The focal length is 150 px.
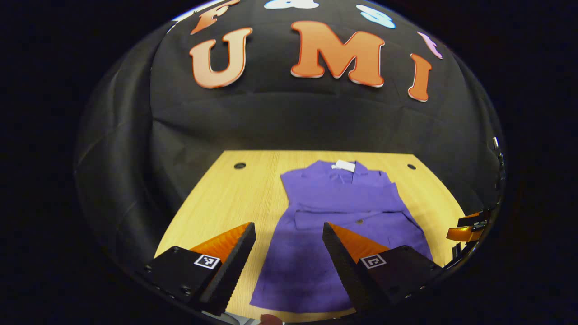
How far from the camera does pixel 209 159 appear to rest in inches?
29.67

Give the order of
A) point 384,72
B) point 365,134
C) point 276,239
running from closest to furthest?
point 276,239 → point 384,72 → point 365,134

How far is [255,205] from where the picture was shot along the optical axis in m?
0.392

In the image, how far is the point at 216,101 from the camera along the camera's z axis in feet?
1.784

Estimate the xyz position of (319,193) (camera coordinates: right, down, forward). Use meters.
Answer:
(0.088, 0.090, 0.398)

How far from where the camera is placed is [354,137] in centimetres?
62.7

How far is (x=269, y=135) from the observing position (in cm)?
65.4

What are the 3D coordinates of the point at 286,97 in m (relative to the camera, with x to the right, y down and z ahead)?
(-0.009, -0.312, 0.525)

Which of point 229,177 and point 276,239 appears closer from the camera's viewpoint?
point 276,239

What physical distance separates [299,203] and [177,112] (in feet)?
2.645

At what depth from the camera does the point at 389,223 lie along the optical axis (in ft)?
0.876

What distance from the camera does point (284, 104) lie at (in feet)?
1.801

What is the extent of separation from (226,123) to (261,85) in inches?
10.28

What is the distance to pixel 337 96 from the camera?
505mm

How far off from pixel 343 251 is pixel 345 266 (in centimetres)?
1.5

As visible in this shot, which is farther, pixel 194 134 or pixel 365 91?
pixel 194 134

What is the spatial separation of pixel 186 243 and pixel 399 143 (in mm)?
1002

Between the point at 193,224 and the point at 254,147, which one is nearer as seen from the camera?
the point at 193,224

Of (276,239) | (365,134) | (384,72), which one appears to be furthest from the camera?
(365,134)

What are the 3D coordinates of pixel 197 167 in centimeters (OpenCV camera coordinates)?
(-58.5, 1.5, 79.7)

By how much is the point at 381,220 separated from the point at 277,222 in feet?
0.867

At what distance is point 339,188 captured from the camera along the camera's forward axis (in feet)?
1.358

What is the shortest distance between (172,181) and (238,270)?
108.5cm
